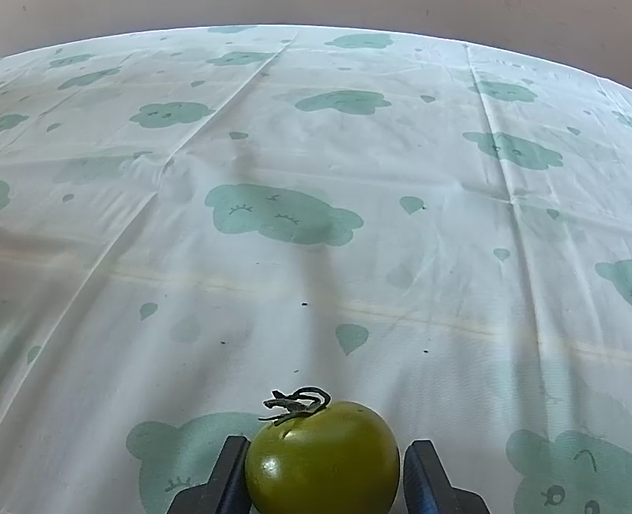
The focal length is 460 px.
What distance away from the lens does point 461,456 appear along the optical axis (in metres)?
0.122

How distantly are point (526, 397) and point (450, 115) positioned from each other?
0.224m

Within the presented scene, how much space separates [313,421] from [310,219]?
120 mm

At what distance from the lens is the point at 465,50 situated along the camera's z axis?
1.446 ft

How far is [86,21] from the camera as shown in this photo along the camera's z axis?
0.738 metres

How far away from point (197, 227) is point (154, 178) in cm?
5.6

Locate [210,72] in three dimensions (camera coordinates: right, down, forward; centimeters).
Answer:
(-9.0, -16.3, 37.2)

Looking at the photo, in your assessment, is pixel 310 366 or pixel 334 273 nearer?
pixel 310 366

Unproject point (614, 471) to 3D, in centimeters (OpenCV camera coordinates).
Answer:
(9.7, 6.5, 11.3)

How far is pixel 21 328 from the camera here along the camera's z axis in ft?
0.519

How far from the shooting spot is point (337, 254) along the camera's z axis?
188 millimetres

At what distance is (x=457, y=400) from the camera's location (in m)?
0.136

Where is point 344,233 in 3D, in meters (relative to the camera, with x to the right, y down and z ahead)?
(0.012, -0.010, 0.199)

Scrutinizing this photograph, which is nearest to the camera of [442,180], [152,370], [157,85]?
[152,370]

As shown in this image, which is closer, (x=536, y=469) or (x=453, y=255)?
(x=536, y=469)

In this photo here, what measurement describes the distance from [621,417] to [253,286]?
0.146 meters

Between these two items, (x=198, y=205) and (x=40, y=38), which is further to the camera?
(x=40, y=38)

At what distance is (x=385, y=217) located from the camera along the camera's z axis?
0.684ft

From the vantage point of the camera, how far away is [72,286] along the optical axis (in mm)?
176

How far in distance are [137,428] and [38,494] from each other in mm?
40

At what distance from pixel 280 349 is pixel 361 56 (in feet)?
1.111

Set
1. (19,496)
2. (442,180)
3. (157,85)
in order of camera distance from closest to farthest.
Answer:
(19,496) → (442,180) → (157,85)

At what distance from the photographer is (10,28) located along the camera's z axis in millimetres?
759
